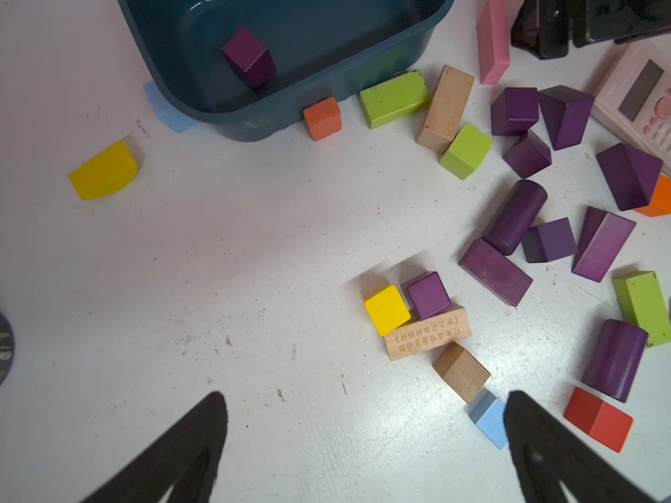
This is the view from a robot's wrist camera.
<question>In this picture, how far from the camera is the wall at x=263, y=125? [cm]</question>
<answer>24.0cm</answer>
<question>In this picture, how far from the camera is pixel x=309, y=195? [cm]</question>
<answer>26.8cm</answer>
<question>In this picture, how far from the camera is pixel x=212, y=23? [cm]</question>
<answer>28.1cm</answer>
<question>In this picture, how far from the camera is pixel x=465, y=482? [cm]</question>
<answer>24.3cm</answer>
<question>In this picture, how far from the camera is pixel x=79, y=101? [cm]</question>
<answer>28.9cm</answer>
<question>In this picture, how far from the camera is pixel x=169, y=190? [cm]</question>
<answer>27.8cm</answer>
<question>Quick one: depth of pixel x=69, y=335? [cm]</question>
<answer>27.5cm</answer>
<question>Estimate the distance between the camera and pixel x=112, y=152. [cm]</question>
<answer>26.7cm</answer>
